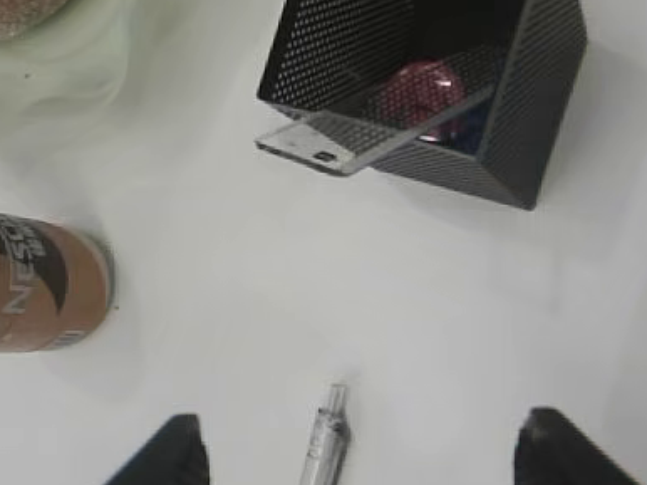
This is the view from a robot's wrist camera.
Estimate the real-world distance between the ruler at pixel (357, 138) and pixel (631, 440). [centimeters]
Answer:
It comes to 16.7 centimeters.
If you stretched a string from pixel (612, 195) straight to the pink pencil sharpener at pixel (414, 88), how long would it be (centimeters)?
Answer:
~8.6 centimeters
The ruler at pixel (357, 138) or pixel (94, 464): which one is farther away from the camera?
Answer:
Pixel (94, 464), by depth.
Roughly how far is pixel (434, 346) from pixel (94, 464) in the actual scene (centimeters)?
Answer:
It comes to 17.0 centimeters.
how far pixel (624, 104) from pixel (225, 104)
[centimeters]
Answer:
I get 17.3 centimeters.
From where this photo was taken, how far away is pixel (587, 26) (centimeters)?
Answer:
I'd say 31.9 centimeters.
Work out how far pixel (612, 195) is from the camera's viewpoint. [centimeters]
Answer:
Somewhere near 31.0 centimeters.
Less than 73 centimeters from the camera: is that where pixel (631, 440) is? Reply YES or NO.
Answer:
YES
